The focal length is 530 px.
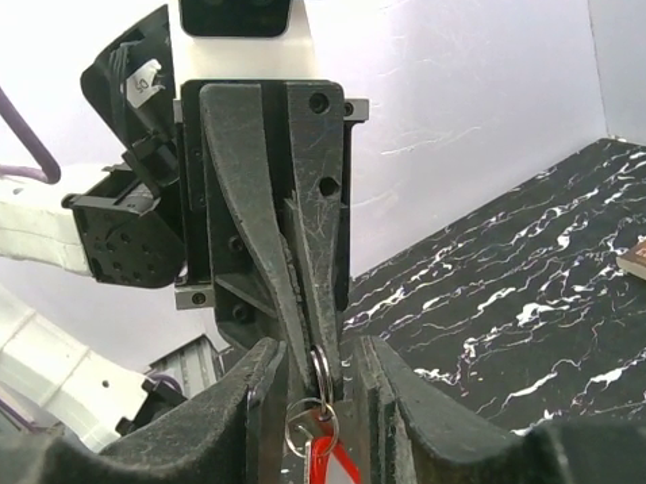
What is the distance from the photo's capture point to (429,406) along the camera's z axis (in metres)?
0.089

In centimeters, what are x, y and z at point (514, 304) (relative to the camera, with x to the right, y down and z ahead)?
(22.2, 7.3, 60.9)

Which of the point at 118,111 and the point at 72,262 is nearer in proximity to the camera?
the point at 118,111

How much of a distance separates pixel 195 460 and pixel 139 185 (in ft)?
0.982

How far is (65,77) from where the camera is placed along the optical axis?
0.619 m

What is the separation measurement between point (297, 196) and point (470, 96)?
0.681 meters

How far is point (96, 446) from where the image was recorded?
0.444m

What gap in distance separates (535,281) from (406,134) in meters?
0.297

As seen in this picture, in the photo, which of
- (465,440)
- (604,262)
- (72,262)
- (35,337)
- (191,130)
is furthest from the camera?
(604,262)

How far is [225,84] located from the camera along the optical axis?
199 mm

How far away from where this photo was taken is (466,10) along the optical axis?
0.758 meters

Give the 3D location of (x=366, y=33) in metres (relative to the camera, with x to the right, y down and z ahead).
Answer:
(0.059, -0.280, 0.734)

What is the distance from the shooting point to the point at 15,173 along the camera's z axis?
353mm

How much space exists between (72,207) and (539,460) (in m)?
0.327

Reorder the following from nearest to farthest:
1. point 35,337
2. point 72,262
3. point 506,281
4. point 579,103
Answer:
point 72,262 < point 35,337 < point 506,281 < point 579,103

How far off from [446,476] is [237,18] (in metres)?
0.195

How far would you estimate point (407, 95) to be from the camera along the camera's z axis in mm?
779

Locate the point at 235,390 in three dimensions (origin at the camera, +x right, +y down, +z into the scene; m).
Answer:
(-0.017, 0.028, 0.099)

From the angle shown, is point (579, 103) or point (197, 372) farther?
point (579, 103)

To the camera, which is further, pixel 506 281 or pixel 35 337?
pixel 506 281

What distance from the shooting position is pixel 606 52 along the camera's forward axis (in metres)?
0.810

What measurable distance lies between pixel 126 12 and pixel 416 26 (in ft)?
1.235

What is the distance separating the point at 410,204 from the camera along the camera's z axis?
838mm
